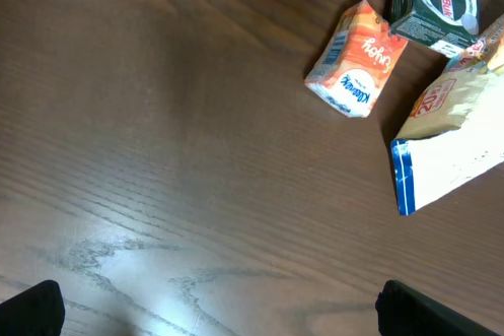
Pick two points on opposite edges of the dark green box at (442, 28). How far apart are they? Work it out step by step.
Actual size ≈ 6.2 cm
Opposite edges: (391, 28), (478, 28)
Apparent size = 478 − 391 = 87 px
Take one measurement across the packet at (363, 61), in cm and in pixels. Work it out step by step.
Actual size ≈ 5.3 cm
Opposite edges: (329, 42), (388, 76)
Apparent size = √((388 − 329)² + (76 − 42)²) = 68 px
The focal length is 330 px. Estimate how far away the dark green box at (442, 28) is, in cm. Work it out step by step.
Depth = focal length × actual size ÷ apparent size = 330 × 6.2 ÷ 87 = 23.5 cm
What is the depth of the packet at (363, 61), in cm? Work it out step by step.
Depth = focal length × actual size ÷ apparent size = 330 × 5.3 ÷ 68 = 25.7 cm
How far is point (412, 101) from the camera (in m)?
0.290
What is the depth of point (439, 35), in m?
0.245
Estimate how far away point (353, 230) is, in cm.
30.4
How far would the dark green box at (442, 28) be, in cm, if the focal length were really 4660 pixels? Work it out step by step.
Depth = focal length × actual size ÷ apparent size = 4660 × 6.2 ÷ 87 = 332.1 cm
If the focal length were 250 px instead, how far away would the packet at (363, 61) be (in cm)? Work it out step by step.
Depth = focal length × actual size ÷ apparent size = 250 × 5.3 ÷ 68 = 19.5 cm
